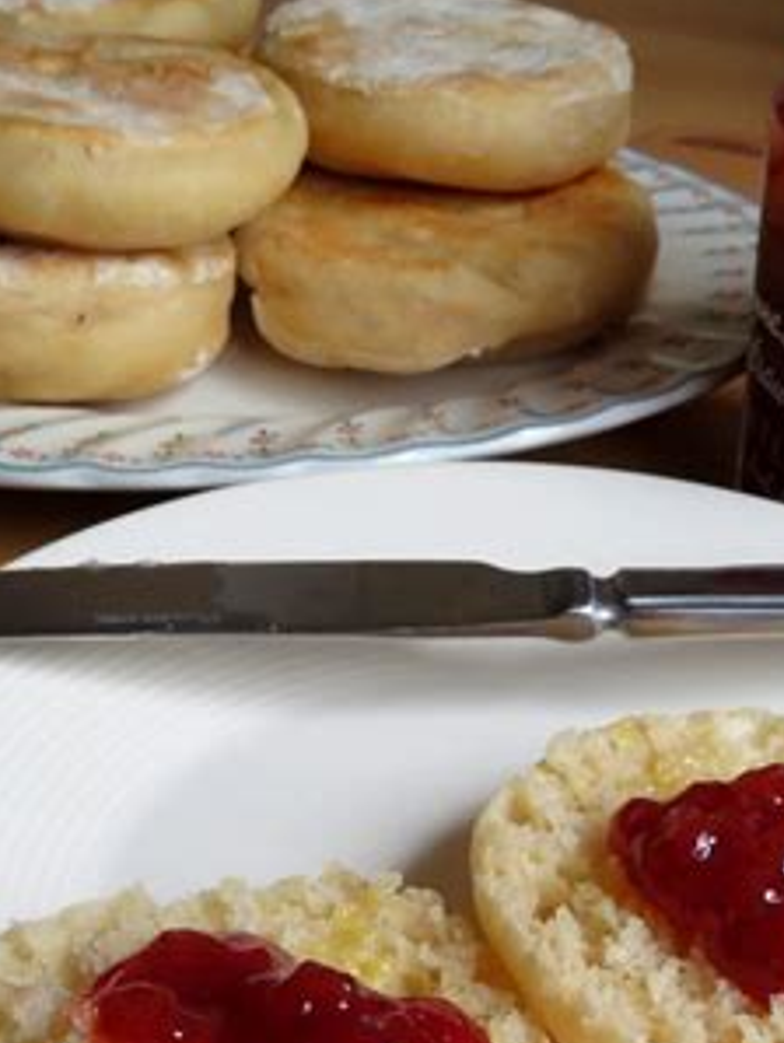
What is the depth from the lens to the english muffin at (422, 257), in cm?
42.0
